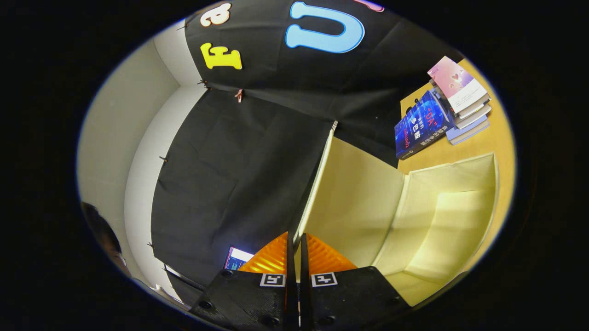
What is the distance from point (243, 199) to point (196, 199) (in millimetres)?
325

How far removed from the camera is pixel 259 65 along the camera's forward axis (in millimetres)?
682

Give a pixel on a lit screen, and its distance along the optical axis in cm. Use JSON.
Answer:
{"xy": [237, 257], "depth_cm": 61.7}

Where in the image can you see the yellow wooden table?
(499, 138)

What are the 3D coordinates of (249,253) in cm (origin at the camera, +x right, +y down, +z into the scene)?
(-26.1, 48.8, 64.8)

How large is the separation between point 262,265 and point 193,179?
977 millimetres

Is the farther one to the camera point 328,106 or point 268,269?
point 328,106

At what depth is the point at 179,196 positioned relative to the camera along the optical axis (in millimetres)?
755

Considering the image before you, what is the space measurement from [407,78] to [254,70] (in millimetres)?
882

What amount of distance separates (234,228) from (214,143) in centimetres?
63.3

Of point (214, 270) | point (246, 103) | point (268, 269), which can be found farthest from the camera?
point (246, 103)

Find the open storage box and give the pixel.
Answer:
(460, 216)

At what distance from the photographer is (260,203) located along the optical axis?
79.3 centimetres

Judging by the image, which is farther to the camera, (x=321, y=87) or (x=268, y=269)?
(x=321, y=87)

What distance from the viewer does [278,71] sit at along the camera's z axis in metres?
0.706

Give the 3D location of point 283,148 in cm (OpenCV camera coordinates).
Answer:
(-9.6, -15.6, 88.8)

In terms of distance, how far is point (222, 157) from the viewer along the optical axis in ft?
2.800

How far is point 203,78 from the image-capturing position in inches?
36.12

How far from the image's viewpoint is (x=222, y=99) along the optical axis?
0.991 meters

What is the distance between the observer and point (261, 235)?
74.4cm
